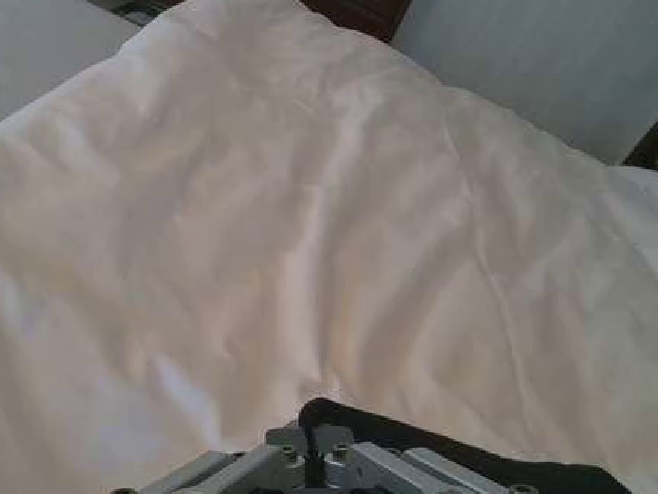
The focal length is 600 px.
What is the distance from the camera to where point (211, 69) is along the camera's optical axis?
731mm

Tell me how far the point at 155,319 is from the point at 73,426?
10.2cm

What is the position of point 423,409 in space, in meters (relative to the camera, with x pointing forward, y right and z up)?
(0.418, 0.065, -0.114)

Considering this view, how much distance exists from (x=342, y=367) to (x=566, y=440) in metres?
0.192

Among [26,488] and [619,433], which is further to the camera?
[619,433]

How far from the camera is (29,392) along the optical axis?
0.885 ft

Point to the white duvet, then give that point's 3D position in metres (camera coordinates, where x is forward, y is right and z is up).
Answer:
[239, 231], at (0.495, -0.075, 0.012)

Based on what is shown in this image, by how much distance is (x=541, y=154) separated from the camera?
120.9 cm

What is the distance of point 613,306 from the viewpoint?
2.429ft

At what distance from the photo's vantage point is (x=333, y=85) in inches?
38.35

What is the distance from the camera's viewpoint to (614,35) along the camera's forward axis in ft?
10.375

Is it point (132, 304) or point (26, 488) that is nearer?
point (26, 488)

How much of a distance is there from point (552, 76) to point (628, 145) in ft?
1.930

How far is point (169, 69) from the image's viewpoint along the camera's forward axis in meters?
0.645

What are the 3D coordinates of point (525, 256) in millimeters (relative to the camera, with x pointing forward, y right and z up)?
(746, 233, -12)

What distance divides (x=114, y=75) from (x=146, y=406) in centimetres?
39.6

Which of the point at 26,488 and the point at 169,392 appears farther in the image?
the point at 169,392

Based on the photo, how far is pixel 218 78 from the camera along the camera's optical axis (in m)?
0.724
